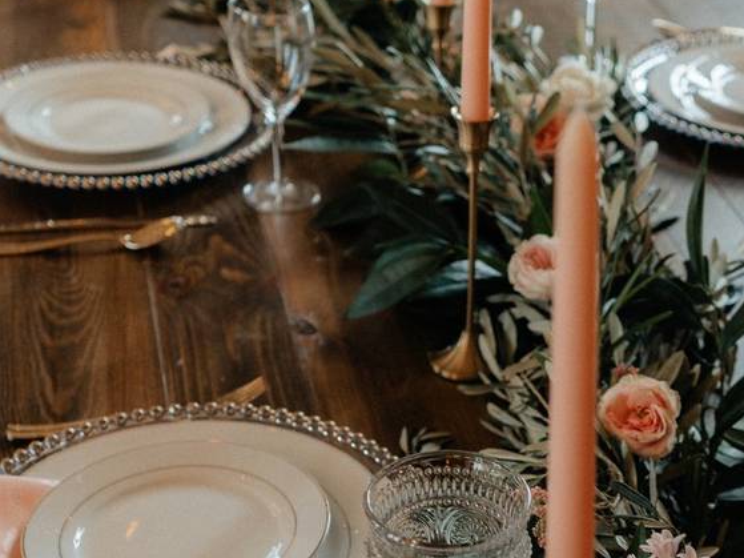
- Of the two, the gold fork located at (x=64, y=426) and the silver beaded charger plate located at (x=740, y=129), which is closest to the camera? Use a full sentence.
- The nearer to the camera, of the gold fork located at (x=64, y=426) and the silver beaded charger plate located at (x=740, y=129), is the gold fork.
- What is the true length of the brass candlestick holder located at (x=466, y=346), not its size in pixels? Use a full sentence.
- The longest visible dimension of the brass candlestick holder located at (x=466, y=346) is 0.24 meters.
